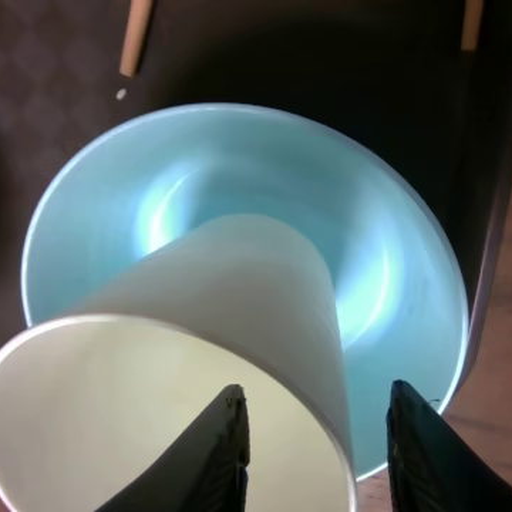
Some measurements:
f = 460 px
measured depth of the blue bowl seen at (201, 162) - 14.4 cm
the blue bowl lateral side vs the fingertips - left
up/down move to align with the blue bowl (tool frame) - 3.7 cm up
